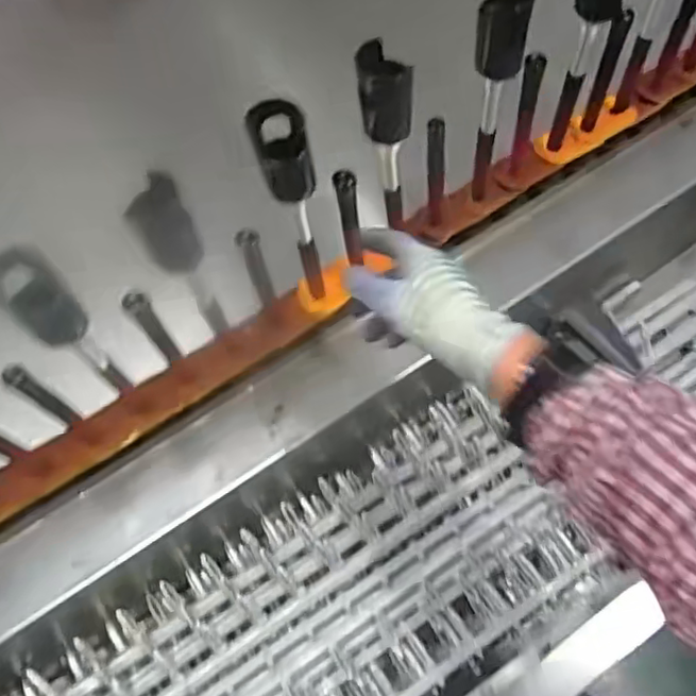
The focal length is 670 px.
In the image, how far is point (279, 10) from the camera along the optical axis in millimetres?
1051

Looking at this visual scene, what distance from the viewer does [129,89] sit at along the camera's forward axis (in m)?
1.074

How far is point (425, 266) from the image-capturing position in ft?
1.610

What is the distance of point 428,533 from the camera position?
0.688 m

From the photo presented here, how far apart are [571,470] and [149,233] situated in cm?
32.7

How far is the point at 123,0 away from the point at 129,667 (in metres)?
0.878

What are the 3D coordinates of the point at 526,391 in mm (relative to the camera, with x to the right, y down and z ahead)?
(118, 32, 425)

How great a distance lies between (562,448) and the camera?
399 millimetres

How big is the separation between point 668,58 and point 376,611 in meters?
0.664

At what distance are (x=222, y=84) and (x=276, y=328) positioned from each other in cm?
57.5

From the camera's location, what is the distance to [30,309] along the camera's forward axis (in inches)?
19.05

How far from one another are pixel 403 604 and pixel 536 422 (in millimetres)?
316

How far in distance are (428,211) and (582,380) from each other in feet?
1.133

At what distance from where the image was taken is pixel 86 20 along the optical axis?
3.351 ft

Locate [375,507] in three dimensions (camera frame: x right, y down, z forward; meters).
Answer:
(0.031, 0.174, 0.682)

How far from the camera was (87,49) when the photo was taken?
103.6 cm

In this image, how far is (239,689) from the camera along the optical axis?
62.4 cm

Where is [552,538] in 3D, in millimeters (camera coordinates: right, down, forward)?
(213, 202, 655)
